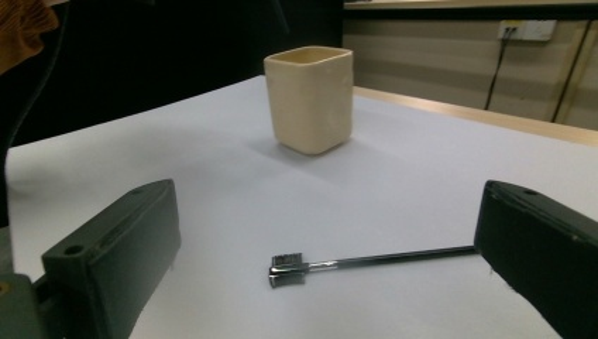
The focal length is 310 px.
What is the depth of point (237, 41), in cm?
102.2
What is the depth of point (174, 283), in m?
0.226
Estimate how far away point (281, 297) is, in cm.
20.7
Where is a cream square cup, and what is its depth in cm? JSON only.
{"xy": [308, 71], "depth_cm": 31.1}
